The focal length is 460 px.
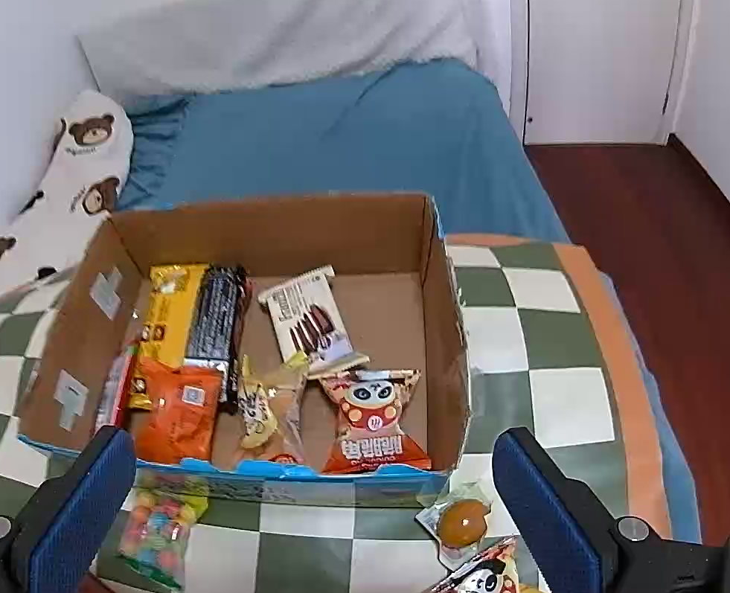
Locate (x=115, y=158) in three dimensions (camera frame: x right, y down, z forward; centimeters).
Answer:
(-81.6, -46.6, 130.3)

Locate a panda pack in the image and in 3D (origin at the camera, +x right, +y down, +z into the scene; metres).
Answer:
(371,410), at (0.006, 0.088, 0.347)

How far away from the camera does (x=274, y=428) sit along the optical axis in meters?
0.343

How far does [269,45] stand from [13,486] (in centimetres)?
163.7

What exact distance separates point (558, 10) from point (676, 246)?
41.74 inches

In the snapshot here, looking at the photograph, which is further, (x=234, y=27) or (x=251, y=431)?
(x=234, y=27)

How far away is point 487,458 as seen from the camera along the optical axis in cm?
36.6

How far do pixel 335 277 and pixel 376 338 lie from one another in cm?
8.4

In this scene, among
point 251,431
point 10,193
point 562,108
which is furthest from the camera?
point 562,108

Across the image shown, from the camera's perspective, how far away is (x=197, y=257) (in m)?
0.463

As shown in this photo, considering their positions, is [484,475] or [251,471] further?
[484,475]

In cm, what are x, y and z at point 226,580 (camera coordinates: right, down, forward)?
(-11.0, 23.9, 31.5)

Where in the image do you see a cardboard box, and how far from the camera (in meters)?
[446,333], 0.361 meters

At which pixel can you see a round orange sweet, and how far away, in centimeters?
(460,523), 32.6 centimeters

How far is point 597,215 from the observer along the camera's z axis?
165.9 centimetres

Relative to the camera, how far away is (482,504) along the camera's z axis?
33.5 cm

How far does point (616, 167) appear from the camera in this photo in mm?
1841

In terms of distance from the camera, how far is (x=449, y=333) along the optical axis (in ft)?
1.150

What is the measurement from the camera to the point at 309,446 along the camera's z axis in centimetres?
37.1

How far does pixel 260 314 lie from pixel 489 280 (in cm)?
25.0
